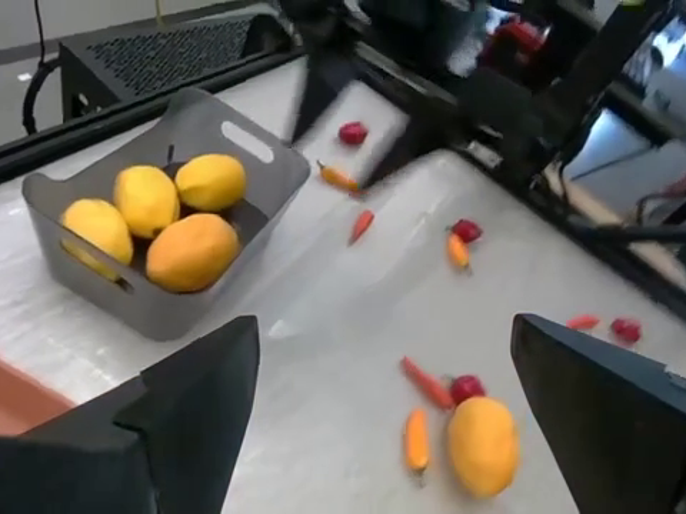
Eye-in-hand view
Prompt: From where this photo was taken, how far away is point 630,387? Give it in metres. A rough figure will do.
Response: Its depth is about 0.07 metres.

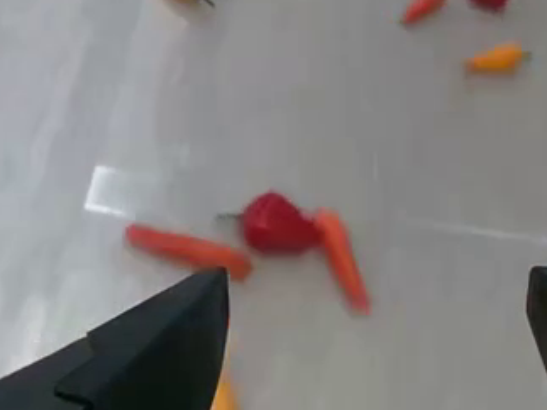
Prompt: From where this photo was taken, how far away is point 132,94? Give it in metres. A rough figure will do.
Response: Its depth is about 0.30 metres.

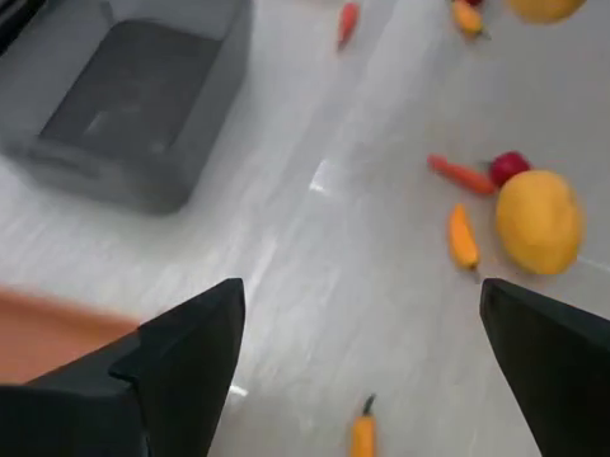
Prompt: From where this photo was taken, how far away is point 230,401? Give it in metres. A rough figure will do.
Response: Its depth is about 0.25 metres.

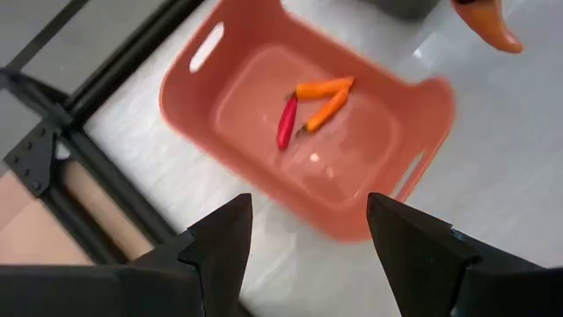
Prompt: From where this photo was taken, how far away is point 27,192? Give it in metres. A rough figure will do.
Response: Its depth is about 0.31 metres.

